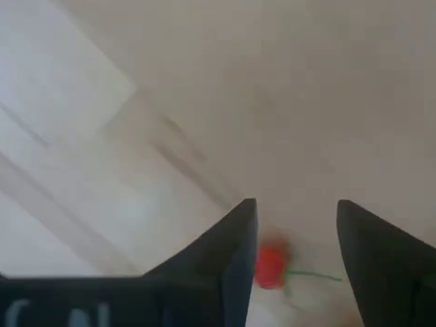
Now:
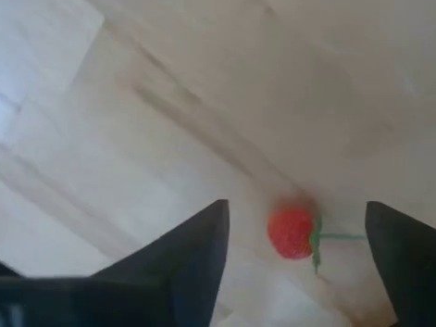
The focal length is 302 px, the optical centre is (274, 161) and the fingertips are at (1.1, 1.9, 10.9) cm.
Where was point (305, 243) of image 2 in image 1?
[278, 277]
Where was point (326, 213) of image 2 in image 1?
[299, 254]
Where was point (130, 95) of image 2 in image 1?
[148, 148]
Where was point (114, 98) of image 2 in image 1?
[134, 148]
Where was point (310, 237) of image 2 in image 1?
[282, 273]
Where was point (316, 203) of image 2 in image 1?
[291, 245]
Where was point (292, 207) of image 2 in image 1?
[269, 246]
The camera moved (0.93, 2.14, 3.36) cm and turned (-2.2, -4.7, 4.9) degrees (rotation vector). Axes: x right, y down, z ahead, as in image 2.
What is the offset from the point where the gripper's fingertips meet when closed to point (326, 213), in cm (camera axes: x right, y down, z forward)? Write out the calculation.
Same point in image 1: (299, 254)
Lens distortion: small
Corrected for the turn = (299, 254) rotated by (2.2, 4.7, -4.9) degrees = (331, 239)
Disparity in y = 239 - 213 = 26 px
Pixels from centre = 239 - 161 = 78 px
Depth = (focal length × move down - pixels from centre × move ahead) / disparity = (302 × 2.14 - 78 × 3.36) / 26 = (646.28 - 262.08) / 26 = 384.2 / 26 = 14.8 cm
Right of the camera = (x - centre x) × depth / focal length = (326 - 274) × 14.8 / 302 = 2.5 cm
Down from the camera = (y - centre y) × depth / focal length = (213 - 161) × 14.8 / 302 = 2.5 cm
From the fingertips = (right, down, depth) - fingertips = (2.5, 2.5, 14.8) - (1.1, 1.9, 10.9) = (1.4, 0.6, 3.9) cm
Between the fingers? no
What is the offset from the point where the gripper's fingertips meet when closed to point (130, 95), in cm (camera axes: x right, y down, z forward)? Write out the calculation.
Same point in image 1: (148, 148)
Lens distortion: small
Corrected for the turn = (148, 148) rotated by (2.2, 4.7, -4.9) degrees = (175, 146)
Disparity in y = 146 - 95 = 51 px
Pixels from centre = 146 - 161 = -15 px
Depth = (focal length × move down - pixels from centre × move ahead) / disparity = (302 × 2.14 - (-15) × 3.36) / 51 = (646.28 - (-50.4)) / 51 = 696.68 / 51 = 13.7 cm
Right of the camera = (x - centre x) × depth / focal length = (130 - 274) × 13.7 / 302 = -6.5 cm
Down from the camera = (y - centre y) × depth / focal length = (95 - 161) × 13.7 / 302 = -3.0 cm
From the fingertips = (right, down, depth) - fingertips = (-6.5, -3.0, 13.7) - (1.1, 1.9, 10.9) = (-7.6, -4.9, 2.8) cm
Between the fingers? no
